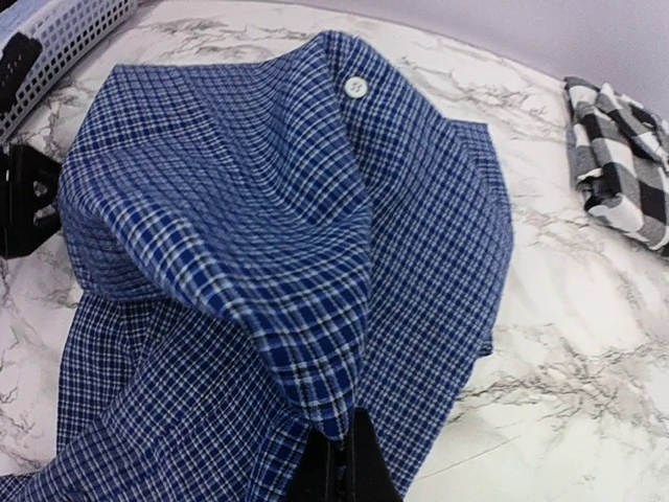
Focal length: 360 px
what is distance of the white button @ [356, 86] to the camera
Give it in cm. Format: JSON
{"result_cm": 20.4}
What's the camera's distance to pixel [583, 310]? Give it in cm. Format: JSON
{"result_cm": 23.7}
depth of pixel [413, 233]
Give it in cm. Format: JSON
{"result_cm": 20.4}
I need the actual distance from the white button @ [356, 86] to pixel [568, 370], not the on-screen one. Give it in cm. Format: JSON
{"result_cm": 25.0}
From this vantage point, how far off is pixel [81, 244]? Give it in cm. Format: JSON
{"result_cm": 16.3}
Between pixel [276, 183] and pixel [568, 370], which is further from where the shot was taken? Format: JSON
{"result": "pixel [568, 370]"}
